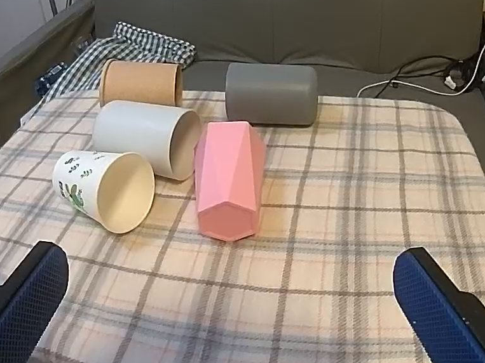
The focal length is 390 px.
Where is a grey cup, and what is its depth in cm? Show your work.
Position in the image: (270, 94)
Edge pixels: (224, 93), (318, 97)
Apparent span = √((318 − 224)² + (97 − 93)²) = 94 px
True span ≈ 10.3 cm
Distance = focal length × true span / apparent span = 390 × 10.3 / 94 = 42.7 cm
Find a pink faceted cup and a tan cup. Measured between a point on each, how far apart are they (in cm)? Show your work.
Pink faceted cup: at (228, 178), depth ≈ 31.0 cm
Tan cup: at (140, 82), depth ≈ 43.5 cm
Gap across the image ≈ 13.9 cm
Depth gap = 43.5 − 31.0 = 12.5 cm
Total distance = √(gap across the image² + depth gap²) = √(13.9² + 12.5²) = 18.7 cm
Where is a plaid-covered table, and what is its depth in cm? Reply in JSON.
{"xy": [297, 279], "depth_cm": 28.6}
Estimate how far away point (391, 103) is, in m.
0.484
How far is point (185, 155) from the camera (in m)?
0.401
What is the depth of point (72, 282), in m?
0.291
